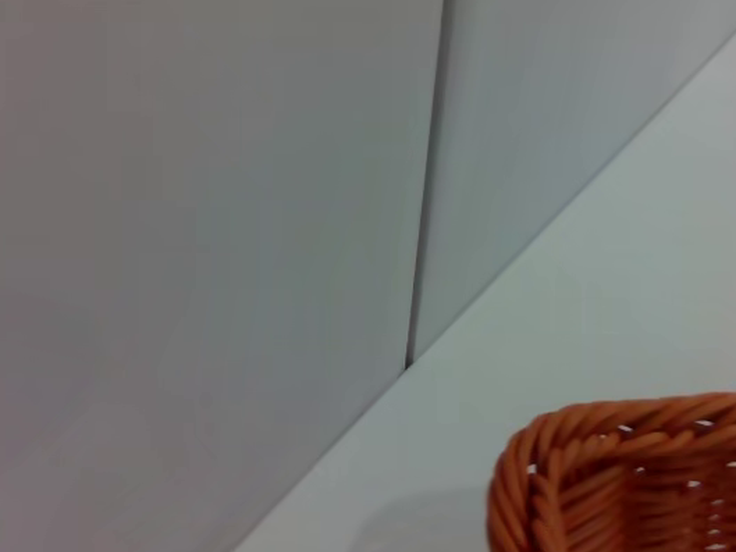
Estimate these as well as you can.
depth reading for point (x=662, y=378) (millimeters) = 377
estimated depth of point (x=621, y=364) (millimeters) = 383
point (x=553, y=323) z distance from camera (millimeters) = 398
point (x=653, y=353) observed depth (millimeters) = 387
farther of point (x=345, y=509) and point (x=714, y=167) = point (x=714, y=167)
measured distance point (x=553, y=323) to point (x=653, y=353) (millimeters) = 45
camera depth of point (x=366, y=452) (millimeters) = 343
